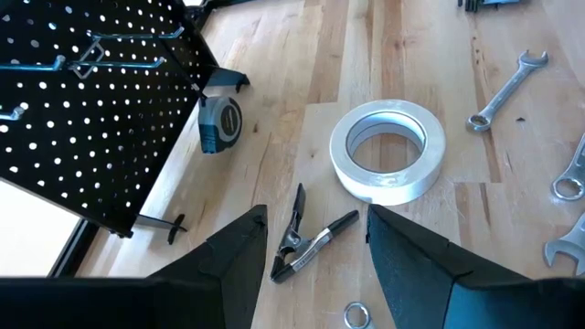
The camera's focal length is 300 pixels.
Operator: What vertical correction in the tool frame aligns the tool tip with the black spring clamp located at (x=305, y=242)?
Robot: 113 millimeters down
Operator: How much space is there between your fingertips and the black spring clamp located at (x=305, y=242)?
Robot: 188 millimeters
